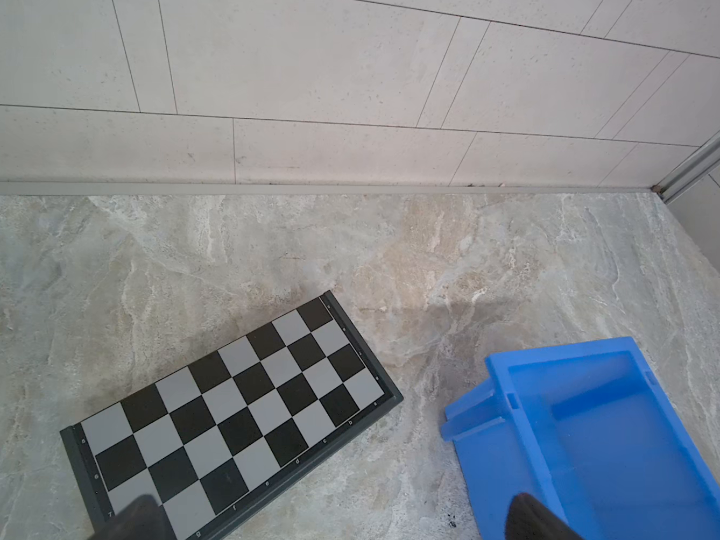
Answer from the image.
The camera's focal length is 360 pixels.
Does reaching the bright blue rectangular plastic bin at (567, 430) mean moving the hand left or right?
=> right
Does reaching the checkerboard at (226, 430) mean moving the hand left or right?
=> left
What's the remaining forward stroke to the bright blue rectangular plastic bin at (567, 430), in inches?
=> 8 inches
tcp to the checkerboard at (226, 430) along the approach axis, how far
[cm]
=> 15 centimeters
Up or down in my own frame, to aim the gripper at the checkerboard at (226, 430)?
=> down
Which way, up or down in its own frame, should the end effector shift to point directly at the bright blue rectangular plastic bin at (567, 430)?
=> down
